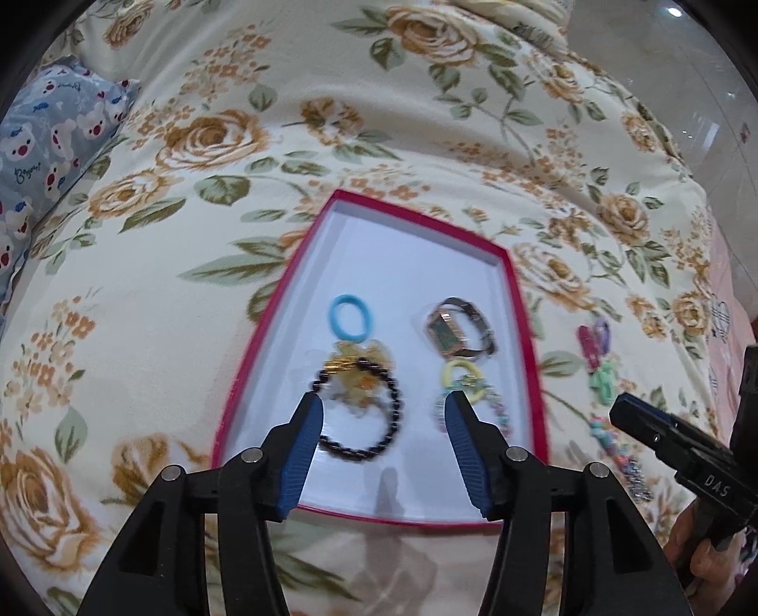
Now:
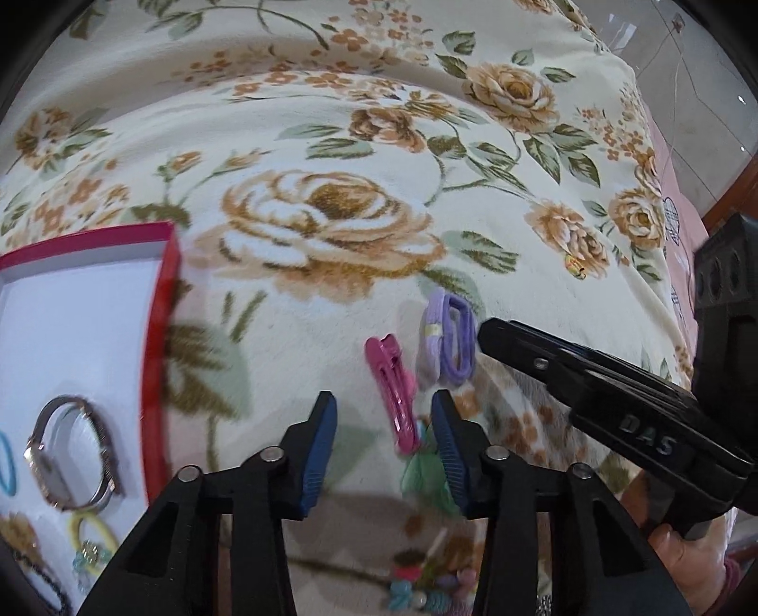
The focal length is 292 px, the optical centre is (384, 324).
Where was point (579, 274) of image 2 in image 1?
[649, 335]
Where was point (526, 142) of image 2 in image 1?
[627, 252]
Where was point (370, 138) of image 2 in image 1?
[557, 236]
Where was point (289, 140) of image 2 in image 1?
[525, 225]
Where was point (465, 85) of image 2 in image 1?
[598, 208]
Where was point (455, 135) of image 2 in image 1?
[593, 244]
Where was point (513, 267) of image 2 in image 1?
[620, 320]
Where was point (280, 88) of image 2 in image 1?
[508, 184]
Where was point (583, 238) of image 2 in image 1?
[653, 318]
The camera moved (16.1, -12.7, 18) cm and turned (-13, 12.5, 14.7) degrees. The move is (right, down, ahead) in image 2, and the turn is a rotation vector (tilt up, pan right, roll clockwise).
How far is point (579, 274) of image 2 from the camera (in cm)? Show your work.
In image 1: (649, 335)
Lens distortion: too large to triangulate
Depth by eye ≈ 24.7 cm
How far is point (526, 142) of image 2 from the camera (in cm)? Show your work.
In image 1: (627, 252)
Lens distortion: too large to triangulate
Depth by eye ≈ 35.7 cm
